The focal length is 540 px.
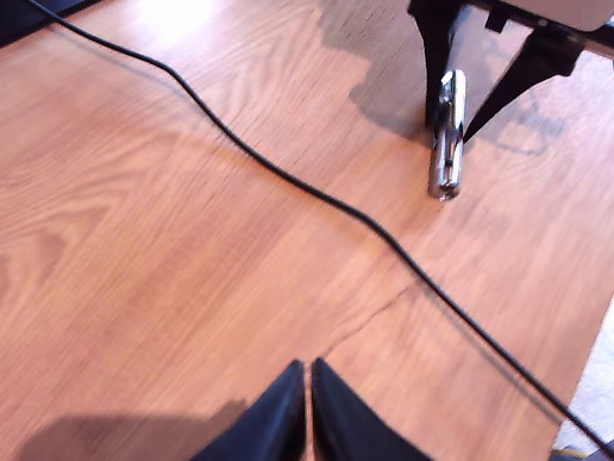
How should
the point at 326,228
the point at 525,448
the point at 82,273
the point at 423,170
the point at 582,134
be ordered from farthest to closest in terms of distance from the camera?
the point at 582,134, the point at 423,170, the point at 326,228, the point at 82,273, the point at 525,448

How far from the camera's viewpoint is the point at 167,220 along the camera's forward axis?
0.320 m

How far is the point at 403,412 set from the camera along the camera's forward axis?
0.268 metres

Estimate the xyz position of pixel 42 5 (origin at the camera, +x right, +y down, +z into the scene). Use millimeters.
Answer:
(-199, -169, 414)

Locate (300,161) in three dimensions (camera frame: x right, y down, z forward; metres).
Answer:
(-0.004, -0.046, 0.359)

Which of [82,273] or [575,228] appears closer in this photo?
[82,273]

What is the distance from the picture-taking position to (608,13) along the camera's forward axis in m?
0.240

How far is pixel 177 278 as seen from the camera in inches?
11.75

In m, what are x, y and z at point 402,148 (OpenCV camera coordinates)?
(0.066, -0.056, 0.375)

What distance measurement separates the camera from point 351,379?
0.903ft

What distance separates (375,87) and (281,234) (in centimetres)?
15.2

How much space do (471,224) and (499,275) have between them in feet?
0.126

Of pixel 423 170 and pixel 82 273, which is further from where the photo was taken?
pixel 423 170

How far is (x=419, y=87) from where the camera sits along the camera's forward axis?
41.3 cm

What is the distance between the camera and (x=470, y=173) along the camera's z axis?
0.367 metres

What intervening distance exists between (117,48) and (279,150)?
14.4 cm

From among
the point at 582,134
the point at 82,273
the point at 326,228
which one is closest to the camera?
the point at 82,273

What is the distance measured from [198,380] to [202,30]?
11.09 inches

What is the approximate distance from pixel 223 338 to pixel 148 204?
3.96 inches

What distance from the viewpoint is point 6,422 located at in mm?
245

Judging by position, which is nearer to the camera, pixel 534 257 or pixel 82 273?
pixel 82 273

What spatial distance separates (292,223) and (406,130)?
117 mm

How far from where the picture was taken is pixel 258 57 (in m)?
0.414
